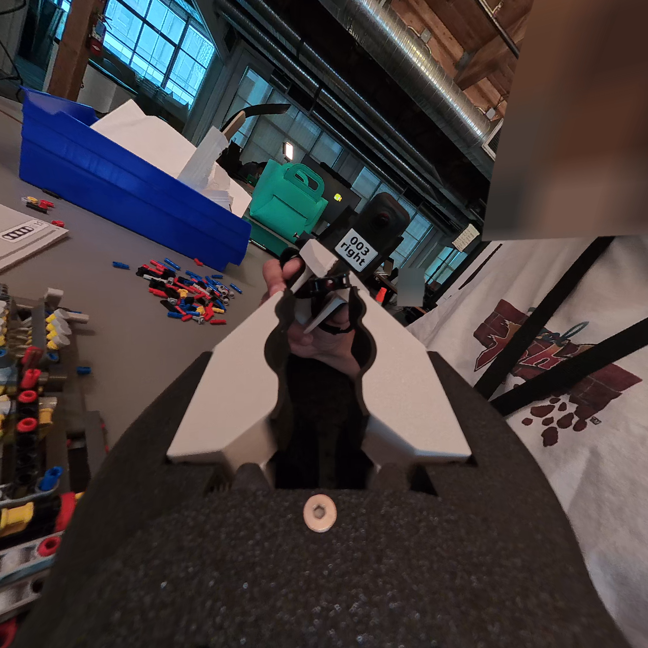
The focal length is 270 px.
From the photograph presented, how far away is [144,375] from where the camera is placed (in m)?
0.214

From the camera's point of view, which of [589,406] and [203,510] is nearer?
[203,510]

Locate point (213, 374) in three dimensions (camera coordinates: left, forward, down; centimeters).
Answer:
(3.4, 8.5, 1.6)

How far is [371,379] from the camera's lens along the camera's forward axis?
0.083 metres

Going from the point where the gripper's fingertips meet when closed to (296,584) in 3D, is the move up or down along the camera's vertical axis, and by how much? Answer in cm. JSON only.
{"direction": "down", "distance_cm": 5.4}

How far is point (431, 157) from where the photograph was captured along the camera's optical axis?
15.738 feet

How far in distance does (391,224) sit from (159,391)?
0.256 meters

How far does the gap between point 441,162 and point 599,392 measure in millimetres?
5804

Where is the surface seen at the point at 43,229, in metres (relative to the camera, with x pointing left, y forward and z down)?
(0.290, 0.281, -0.097)

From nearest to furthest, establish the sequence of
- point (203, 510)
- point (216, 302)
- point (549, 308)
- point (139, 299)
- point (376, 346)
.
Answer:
point (203, 510) < point (376, 346) < point (549, 308) < point (139, 299) < point (216, 302)

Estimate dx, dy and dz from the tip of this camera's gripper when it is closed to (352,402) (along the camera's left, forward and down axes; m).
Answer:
(-0.035, 0.180, 0.110)

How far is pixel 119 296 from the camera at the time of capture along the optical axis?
0.895 feet

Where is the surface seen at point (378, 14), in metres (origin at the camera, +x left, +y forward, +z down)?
(-0.521, 2.617, -2.984)

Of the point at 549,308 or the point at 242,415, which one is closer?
the point at 242,415

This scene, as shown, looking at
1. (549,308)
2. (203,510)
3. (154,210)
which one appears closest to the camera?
(203,510)

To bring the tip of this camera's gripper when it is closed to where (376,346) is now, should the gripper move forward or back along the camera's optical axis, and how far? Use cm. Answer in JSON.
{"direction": "back", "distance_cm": 5.6}

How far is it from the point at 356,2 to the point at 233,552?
13.080 feet

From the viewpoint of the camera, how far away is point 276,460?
0.707 feet

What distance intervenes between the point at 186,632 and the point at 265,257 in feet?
2.599

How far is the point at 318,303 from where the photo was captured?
22.5 cm

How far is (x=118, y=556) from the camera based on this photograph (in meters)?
0.045

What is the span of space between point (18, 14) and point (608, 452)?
6.524 m

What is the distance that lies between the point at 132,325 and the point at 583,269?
404 millimetres

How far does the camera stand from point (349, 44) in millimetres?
3942

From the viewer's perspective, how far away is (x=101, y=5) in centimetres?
282.0

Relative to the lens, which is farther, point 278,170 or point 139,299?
point 278,170

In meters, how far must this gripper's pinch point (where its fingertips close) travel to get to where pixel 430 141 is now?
5.689
